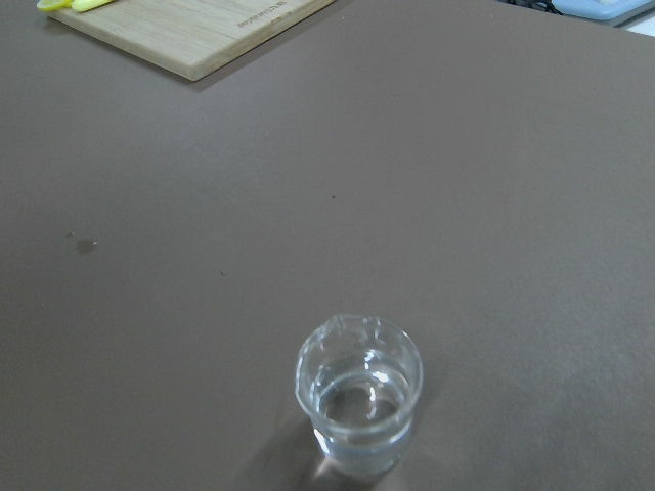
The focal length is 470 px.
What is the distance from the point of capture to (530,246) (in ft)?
0.959

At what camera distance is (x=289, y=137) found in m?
0.392

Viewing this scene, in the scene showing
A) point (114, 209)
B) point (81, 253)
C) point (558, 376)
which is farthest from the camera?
point (114, 209)

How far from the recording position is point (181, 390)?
25.1 centimetres

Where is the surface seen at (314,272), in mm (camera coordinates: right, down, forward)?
(-9, 18, 295)

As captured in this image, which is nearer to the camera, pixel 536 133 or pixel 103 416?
pixel 103 416

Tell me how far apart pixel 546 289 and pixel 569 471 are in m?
0.098

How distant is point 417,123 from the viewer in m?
0.387

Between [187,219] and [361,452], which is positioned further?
[187,219]

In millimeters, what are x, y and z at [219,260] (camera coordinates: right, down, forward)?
(-71, 11, 310)

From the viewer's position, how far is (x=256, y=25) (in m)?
0.503

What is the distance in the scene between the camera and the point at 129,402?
0.250 meters

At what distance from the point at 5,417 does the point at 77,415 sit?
0.040 metres

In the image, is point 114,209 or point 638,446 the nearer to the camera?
point 638,446

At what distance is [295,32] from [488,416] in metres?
0.447

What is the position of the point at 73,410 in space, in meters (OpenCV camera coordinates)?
(-0.135, 0.088, 0.249)

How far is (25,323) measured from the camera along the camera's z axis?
0.952ft

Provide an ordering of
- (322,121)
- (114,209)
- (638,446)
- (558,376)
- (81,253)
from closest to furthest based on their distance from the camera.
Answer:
1. (638,446)
2. (558,376)
3. (81,253)
4. (114,209)
5. (322,121)

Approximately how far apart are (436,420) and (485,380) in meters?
0.034

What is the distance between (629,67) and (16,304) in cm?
51.3

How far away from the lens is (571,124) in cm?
36.7

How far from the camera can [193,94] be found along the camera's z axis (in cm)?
45.4

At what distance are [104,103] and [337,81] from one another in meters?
0.226
